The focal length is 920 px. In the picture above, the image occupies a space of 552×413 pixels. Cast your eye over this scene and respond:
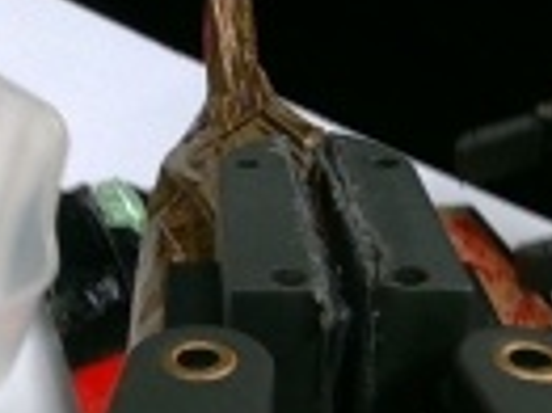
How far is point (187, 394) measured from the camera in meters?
0.066

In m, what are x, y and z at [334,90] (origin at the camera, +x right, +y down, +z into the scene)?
(0.090, -0.182, 1.428)

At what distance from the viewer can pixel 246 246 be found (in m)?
0.086

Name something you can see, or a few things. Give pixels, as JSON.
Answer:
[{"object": "brown foil pouch", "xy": [242, 99]}]

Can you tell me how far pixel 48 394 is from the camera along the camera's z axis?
31.1 cm

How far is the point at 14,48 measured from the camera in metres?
0.520

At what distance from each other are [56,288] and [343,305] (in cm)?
26.8

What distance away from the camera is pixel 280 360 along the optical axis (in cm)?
8.0

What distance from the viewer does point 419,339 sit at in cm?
8.0

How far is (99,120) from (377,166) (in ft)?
1.289

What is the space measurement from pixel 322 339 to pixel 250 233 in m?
0.013

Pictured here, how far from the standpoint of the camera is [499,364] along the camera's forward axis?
72 mm

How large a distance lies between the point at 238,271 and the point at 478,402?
0.078 ft

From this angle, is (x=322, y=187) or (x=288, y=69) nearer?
(x=322, y=187)

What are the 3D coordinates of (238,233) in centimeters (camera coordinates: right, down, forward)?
(-0.4, 0.3, 8.8)

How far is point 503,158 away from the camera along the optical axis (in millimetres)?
433
